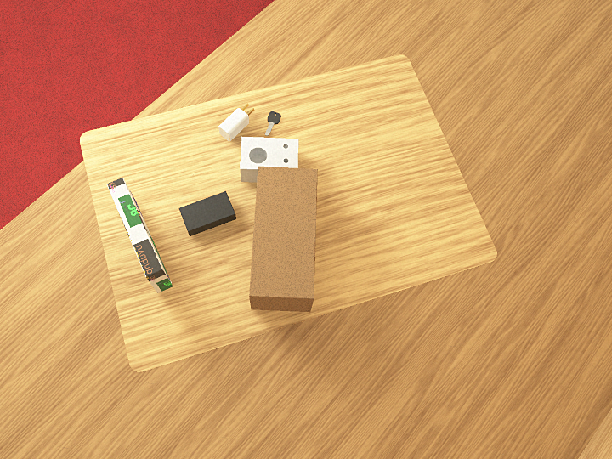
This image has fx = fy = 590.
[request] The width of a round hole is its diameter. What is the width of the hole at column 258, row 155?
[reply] About 0.028 m.
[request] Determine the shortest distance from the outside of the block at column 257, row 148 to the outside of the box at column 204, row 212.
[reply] About 0.034 m.
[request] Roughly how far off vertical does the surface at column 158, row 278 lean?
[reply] About 0°.
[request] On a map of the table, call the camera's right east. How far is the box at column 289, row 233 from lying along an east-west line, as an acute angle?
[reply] About 88°.
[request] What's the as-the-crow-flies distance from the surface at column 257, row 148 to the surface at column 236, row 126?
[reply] About 0.062 m.
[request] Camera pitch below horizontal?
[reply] About 69°.
